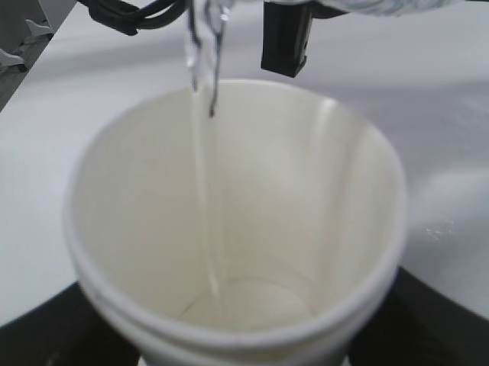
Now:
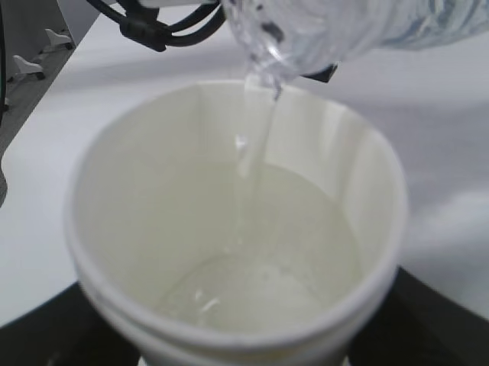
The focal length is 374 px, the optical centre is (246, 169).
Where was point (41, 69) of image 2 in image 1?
[23, 60]
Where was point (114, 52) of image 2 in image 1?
[89, 40]
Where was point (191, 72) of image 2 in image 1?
[166, 58]
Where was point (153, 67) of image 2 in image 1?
[128, 54]
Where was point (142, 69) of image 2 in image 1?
[117, 56]
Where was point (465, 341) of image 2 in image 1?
on the gripper
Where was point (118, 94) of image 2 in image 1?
[92, 83]
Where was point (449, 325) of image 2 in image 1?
on the gripper
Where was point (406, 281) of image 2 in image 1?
on the gripper
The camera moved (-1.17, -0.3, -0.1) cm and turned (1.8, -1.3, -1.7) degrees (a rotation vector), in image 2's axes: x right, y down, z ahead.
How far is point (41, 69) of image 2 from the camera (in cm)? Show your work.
Match in image 1: (23, 60)
Lens distortion: small
Corrected for the turn = (23, 60) rotated by (-1.8, 1.3, 1.7) degrees = (39, 68)
Shift in x = 39 - 41 = -2 px, too small to triangulate
Depth by eye ≈ 216.3 cm
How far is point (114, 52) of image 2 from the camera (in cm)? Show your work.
Match in image 1: (89, 40)
Lens distortion: small
Corrected for the turn = (89, 40) rotated by (-1.8, 1.3, 1.7) degrees = (104, 50)
Shift in x = 104 - 114 = -10 px
Pixels from centre = 104 - 246 = -142 px
Depth = (focal length · move right - pixels from centre · move ahead) / shift = (374 · (-1.17) - (-142) · (-0.1)) / (-10) = (-437.58 - 14.2) / (-10) = -451.78 / (-10) = 45.2 cm
